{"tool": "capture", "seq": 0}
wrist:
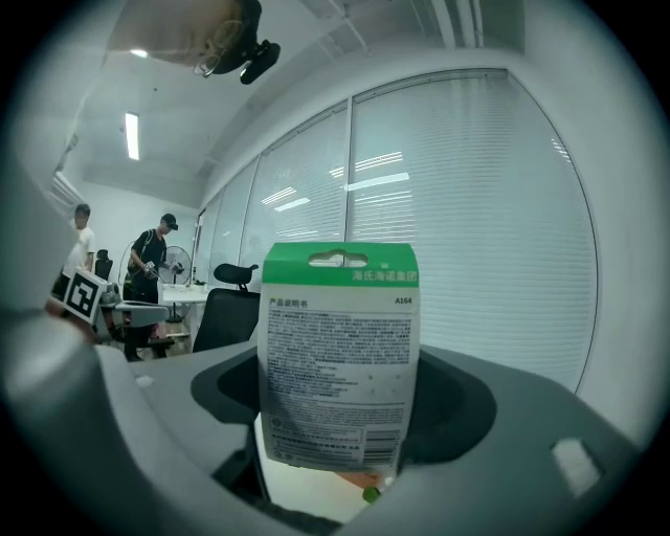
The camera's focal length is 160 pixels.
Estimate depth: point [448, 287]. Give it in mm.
456

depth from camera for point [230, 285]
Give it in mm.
1293

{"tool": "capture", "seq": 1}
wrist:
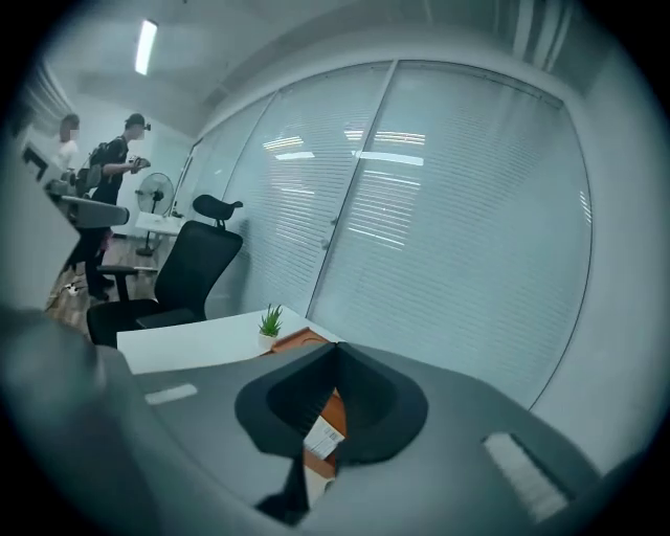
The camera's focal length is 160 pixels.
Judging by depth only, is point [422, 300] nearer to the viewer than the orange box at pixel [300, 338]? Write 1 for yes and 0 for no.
0

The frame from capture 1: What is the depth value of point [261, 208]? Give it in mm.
838

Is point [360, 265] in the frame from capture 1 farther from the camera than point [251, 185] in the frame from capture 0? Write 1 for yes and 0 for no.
0

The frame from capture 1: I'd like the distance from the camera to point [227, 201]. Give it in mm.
996

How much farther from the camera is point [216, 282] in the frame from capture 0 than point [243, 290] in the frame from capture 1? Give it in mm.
680

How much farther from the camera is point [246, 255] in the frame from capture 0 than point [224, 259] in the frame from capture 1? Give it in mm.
433

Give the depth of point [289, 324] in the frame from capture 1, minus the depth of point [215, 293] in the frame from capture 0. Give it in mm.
-360

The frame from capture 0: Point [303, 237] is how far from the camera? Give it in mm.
851

